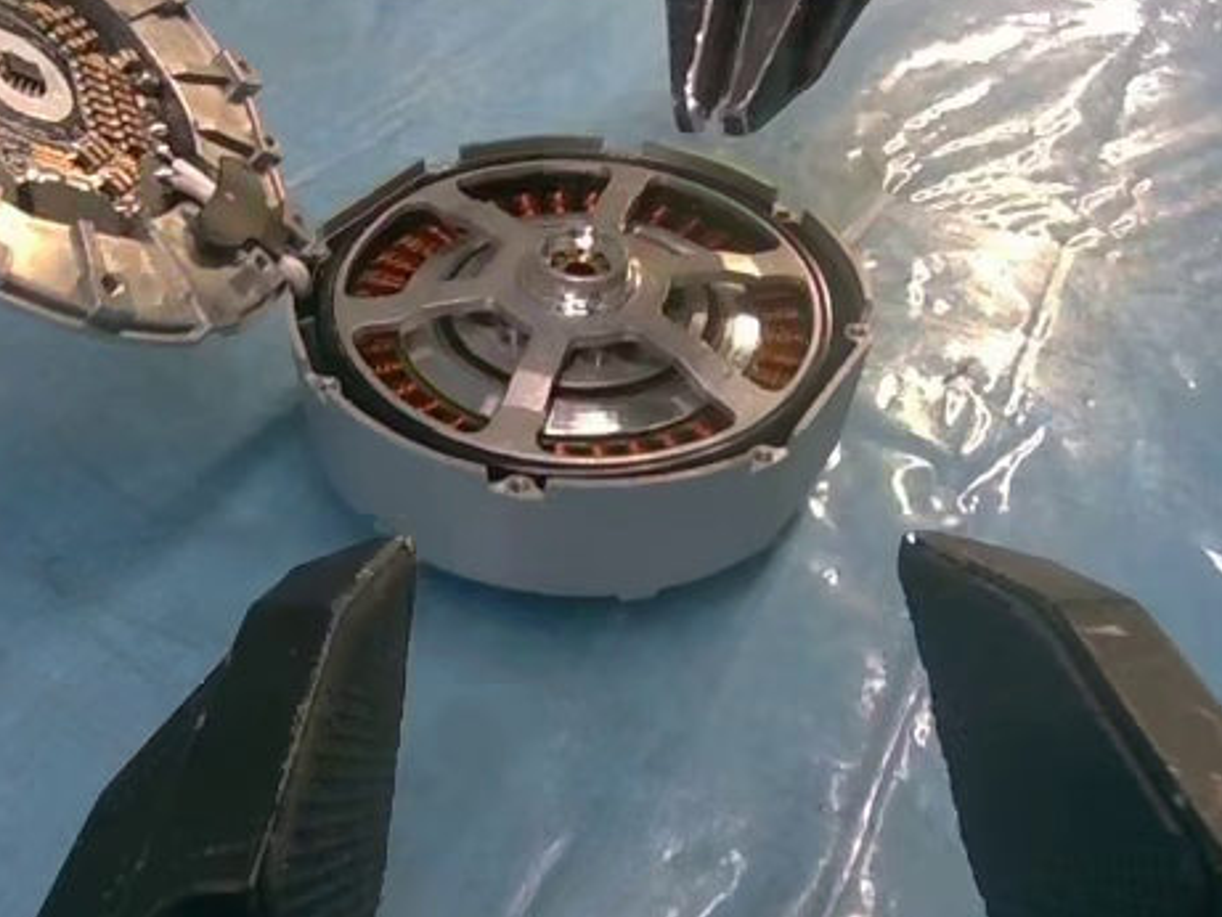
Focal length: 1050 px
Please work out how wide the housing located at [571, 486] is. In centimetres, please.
Just about 9 centimetres.
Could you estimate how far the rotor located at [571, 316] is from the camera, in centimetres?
Maybe 16 centimetres.
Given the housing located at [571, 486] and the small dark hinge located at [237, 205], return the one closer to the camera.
The nearer one is the housing.
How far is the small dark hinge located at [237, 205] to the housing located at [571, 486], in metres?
They're about 0.07 metres apart.
